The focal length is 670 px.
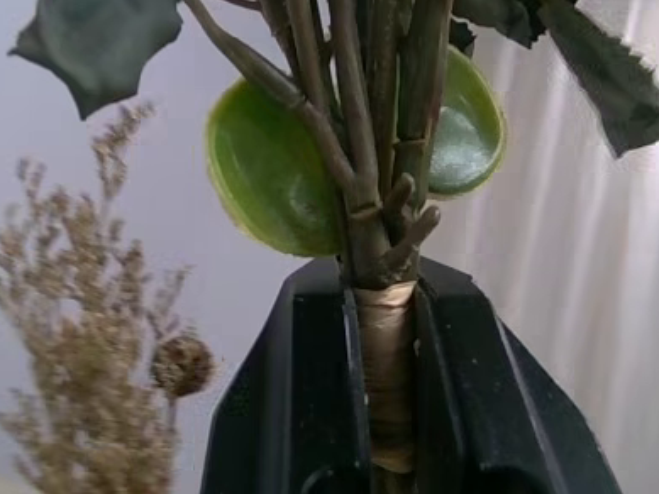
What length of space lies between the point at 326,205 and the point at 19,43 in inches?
1.80

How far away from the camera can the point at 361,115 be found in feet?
0.26

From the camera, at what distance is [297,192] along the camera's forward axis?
0.09m

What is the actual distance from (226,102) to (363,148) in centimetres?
2.3

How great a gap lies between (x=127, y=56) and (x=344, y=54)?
29 millimetres

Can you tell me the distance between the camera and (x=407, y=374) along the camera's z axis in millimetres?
84

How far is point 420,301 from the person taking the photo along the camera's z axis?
8.3 cm

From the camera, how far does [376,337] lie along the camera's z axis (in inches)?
3.33

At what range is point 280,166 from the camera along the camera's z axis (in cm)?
9.1

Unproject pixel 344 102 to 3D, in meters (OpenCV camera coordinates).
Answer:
(0.002, -0.017, 0.079)

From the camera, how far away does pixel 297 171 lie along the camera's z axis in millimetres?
91

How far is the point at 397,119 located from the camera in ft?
0.27

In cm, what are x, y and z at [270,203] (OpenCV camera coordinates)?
(-0.8, -0.6, 9.1)

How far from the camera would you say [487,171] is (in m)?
0.10

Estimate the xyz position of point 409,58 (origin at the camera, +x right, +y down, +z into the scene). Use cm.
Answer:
(0.9, -2.2, 7.9)
